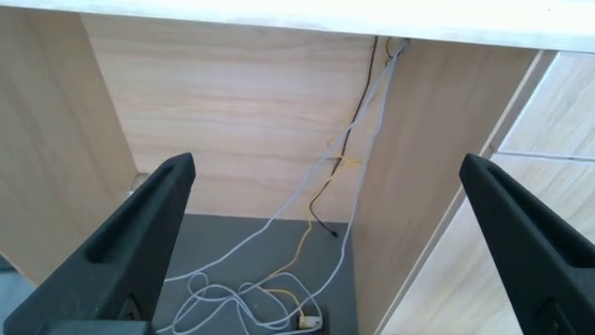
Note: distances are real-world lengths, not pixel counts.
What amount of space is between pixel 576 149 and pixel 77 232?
1.023 meters

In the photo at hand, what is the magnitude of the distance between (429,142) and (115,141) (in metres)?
0.853

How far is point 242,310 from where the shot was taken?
106.7 cm

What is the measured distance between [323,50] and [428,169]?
40.2 cm

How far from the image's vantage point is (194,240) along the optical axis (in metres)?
1.219

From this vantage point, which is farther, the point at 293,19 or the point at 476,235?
the point at 476,235

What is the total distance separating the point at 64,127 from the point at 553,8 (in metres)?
0.908

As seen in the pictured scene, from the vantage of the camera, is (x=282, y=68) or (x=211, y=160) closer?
(x=282, y=68)

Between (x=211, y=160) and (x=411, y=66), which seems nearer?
(x=411, y=66)

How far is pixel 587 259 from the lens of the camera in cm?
8.5

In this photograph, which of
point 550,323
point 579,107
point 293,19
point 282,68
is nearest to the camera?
point 550,323

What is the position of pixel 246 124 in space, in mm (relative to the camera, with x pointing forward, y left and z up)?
(1012, 145, 121)

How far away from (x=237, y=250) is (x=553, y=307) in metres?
1.176

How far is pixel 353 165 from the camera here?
108.5 centimetres

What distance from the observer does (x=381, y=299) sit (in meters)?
0.834

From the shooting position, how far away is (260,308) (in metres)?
1.074

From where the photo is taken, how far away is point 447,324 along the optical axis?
77.1cm

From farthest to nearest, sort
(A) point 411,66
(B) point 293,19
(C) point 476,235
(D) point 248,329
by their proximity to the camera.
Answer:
(D) point 248,329
(A) point 411,66
(C) point 476,235
(B) point 293,19

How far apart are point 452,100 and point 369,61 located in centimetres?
35.7

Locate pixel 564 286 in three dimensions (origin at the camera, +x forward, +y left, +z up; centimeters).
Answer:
(7.8, -6.2, -2.7)

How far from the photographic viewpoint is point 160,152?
3.625 ft

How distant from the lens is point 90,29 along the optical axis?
0.845 metres

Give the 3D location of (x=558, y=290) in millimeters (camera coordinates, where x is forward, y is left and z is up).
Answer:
(80, -62, -29)
